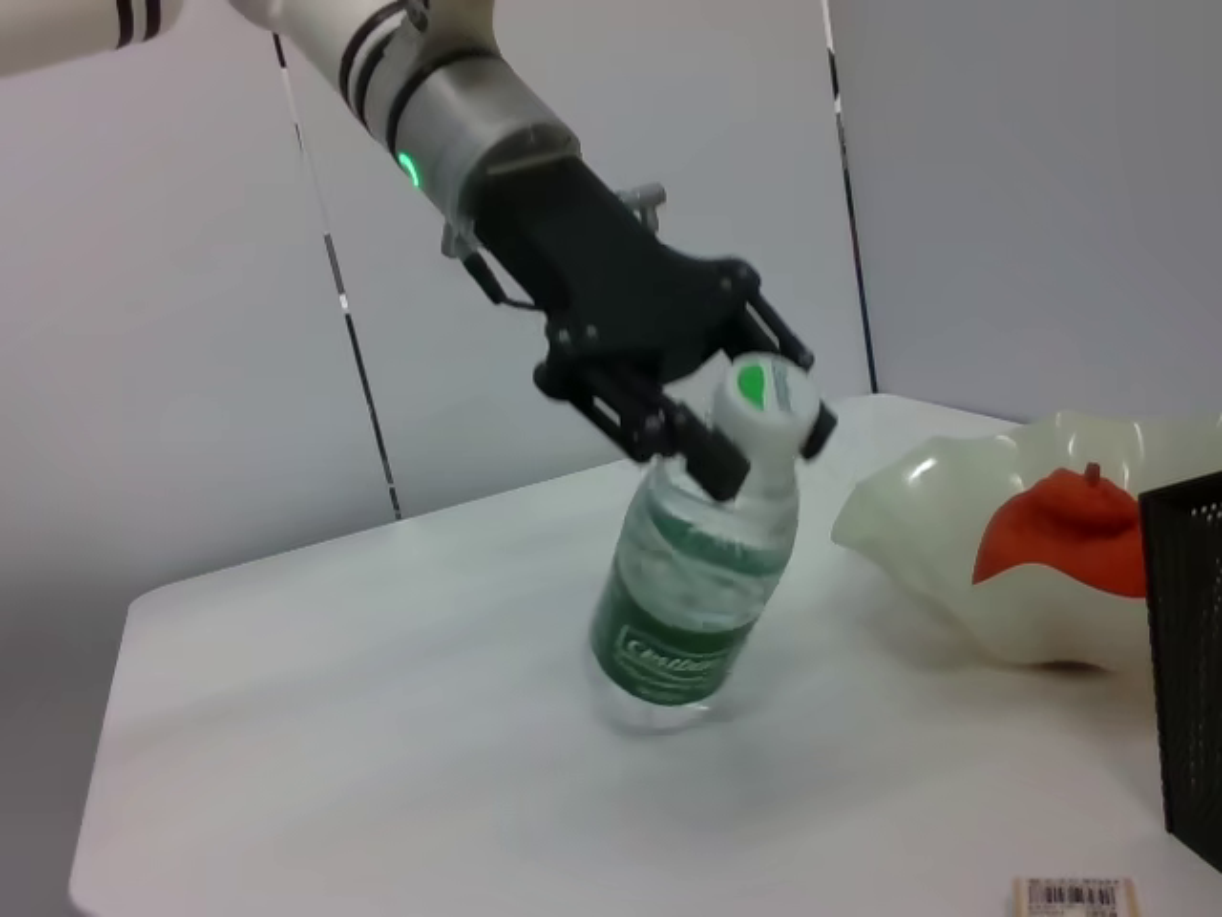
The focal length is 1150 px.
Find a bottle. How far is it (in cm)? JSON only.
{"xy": [697, 564], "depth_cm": 40.1}
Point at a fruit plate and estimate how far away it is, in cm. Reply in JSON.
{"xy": [919, 516], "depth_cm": 56.8}
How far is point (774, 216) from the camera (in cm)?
91.7
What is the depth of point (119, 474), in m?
0.818
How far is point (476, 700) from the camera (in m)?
0.536
